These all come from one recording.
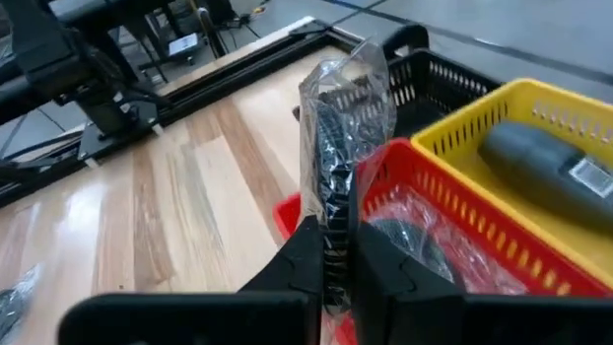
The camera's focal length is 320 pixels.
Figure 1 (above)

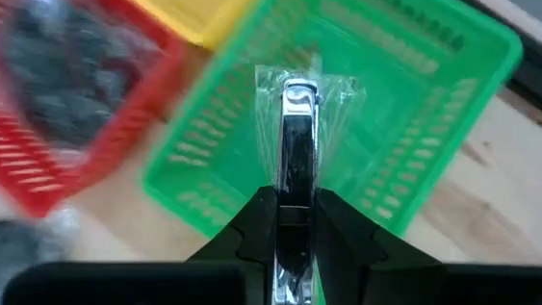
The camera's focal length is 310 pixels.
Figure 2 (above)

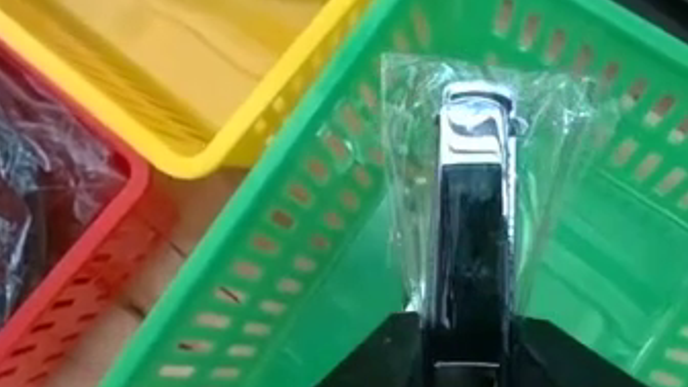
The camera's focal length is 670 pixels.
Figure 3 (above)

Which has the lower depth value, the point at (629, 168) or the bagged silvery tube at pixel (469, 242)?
bagged silvery tube at pixel (469, 242)
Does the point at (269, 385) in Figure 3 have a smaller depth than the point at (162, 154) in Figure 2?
No
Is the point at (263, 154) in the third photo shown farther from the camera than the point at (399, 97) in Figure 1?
No
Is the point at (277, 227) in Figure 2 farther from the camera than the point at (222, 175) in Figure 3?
No
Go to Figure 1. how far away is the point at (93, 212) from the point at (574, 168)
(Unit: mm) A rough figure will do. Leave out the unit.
474
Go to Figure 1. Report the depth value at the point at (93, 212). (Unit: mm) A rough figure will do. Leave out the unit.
388
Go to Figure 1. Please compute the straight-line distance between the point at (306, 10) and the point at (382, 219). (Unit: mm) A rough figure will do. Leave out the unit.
3545
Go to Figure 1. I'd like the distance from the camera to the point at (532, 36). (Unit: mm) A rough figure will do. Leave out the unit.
1927
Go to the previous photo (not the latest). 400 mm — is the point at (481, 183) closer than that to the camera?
Yes
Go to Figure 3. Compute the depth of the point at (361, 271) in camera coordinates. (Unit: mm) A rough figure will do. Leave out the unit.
188
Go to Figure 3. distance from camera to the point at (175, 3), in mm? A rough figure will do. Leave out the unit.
214
